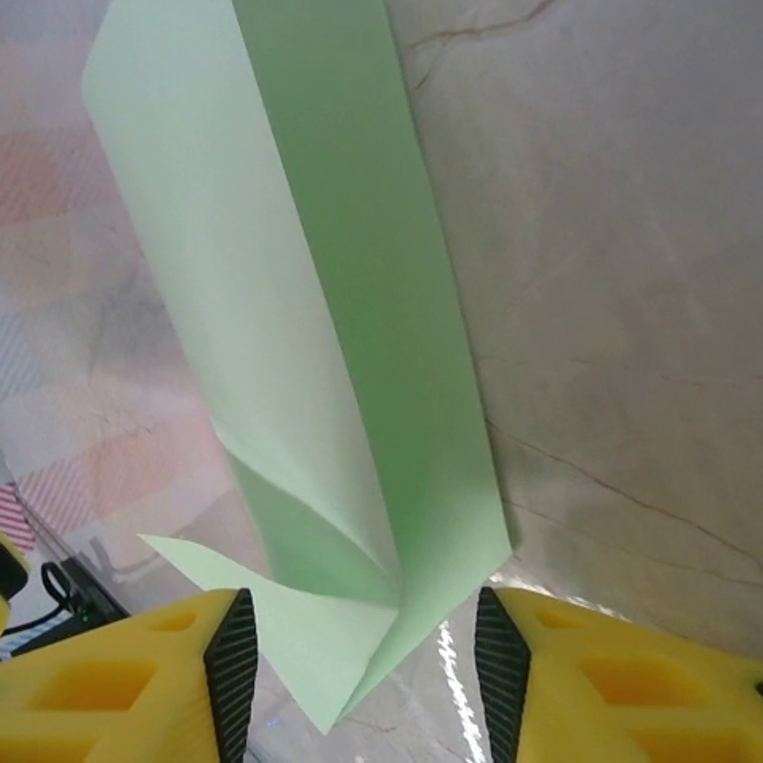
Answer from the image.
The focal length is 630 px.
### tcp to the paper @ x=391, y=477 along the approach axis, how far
0.4 inches.

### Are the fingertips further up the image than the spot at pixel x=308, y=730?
Yes.

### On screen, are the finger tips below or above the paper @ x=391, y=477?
Below.

